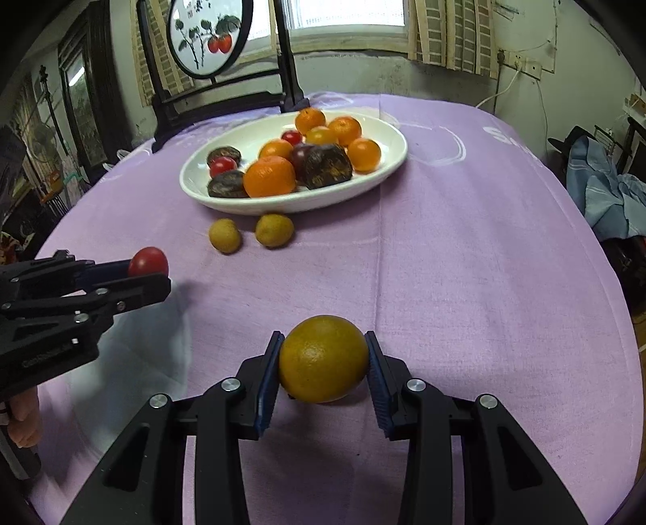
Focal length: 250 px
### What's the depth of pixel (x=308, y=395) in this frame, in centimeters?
roughly 9.2 cm

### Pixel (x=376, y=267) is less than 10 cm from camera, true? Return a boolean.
false

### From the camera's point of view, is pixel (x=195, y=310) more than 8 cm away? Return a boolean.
true

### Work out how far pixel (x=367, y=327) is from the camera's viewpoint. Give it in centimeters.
roughly 13.9 cm

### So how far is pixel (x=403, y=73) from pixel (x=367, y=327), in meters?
roughly 1.057 m

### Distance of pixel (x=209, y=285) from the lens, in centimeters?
roughly 16.9 cm

